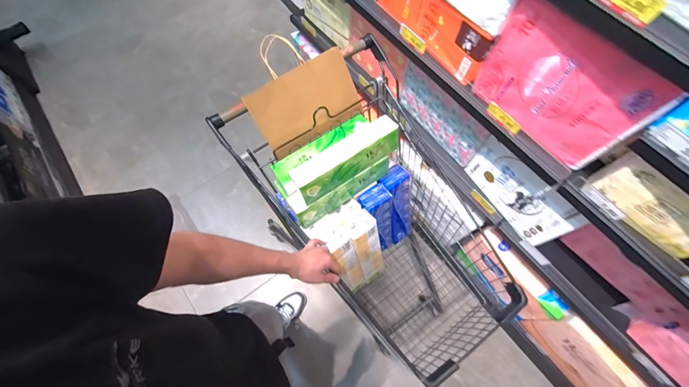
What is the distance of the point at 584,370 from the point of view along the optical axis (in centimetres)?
103.7

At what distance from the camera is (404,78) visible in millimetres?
1083

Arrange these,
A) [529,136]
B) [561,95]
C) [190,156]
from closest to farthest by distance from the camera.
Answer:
1. [561,95]
2. [529,136]
3. [190,156]

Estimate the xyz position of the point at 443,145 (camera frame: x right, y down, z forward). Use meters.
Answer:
(0.350, -0.169, 1.111)

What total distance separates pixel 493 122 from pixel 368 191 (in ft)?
1.18

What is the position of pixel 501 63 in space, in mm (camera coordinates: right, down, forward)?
(350, -289, 701)

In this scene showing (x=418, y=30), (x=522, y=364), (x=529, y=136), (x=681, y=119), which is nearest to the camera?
(x=681, y=119)

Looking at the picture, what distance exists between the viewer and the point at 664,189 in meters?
0.57

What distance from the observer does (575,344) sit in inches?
39.54

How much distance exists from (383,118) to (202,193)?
116.8cm

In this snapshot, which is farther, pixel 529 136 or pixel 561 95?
pixel 529 136

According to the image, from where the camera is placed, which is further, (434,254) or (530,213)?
(434,254)

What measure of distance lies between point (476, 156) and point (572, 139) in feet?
1.09

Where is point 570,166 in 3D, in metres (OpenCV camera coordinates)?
(0.524, -0.063, 0.730)

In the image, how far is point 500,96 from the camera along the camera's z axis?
750mm

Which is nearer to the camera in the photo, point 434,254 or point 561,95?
point 561,95

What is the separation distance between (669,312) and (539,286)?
0.30m

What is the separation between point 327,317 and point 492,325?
79.5 centimetres

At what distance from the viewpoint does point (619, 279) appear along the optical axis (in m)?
0.88

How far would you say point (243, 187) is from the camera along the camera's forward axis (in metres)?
1.59

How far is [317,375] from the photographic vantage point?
4.184ft

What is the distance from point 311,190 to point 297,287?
33.19 inches

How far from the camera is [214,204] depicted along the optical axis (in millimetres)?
1552
